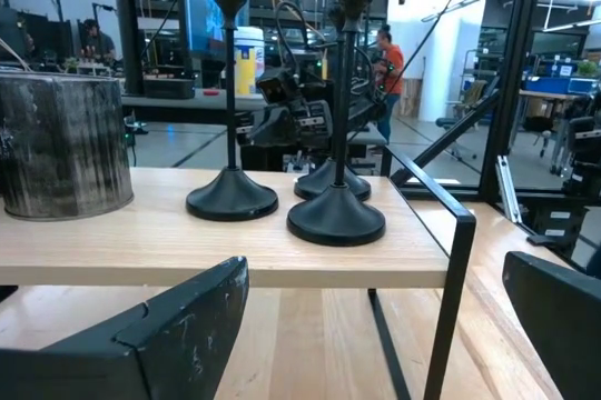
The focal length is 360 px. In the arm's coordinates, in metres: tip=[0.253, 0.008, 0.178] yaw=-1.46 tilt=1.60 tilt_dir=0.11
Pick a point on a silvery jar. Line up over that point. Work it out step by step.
Silvery jar: pixel (58, 140)
Going straight down, the gripper lands: below the image
Error right in the image ≈ -0.181 m
Error up in the image ≈ 0.118 m
Image right, in the arm's axes = (cos(yaw), sin(yaw)) = (cos(-1.46), sin(-1.46)) = (0.111, -0.994)
Image up, in the arm's axes = (-sin(yaw), cos(yaw)) = (0.994, 0.111)
Move = error right · image right + error up · image up = -0.181 · (0.111, -0.994) + 0.118 · (0.994, 0.111) = (0.097, 0.193) m
Target = tip + move = (0.253, 0.008) + (0.097, 0.193) = (0.350, 0.201) m
Length of the move = √(0.097² + 0.193²) = 0.216 m
Lined up before moving (within 0.02 m)? 0.216 ≥ 0.02, so no
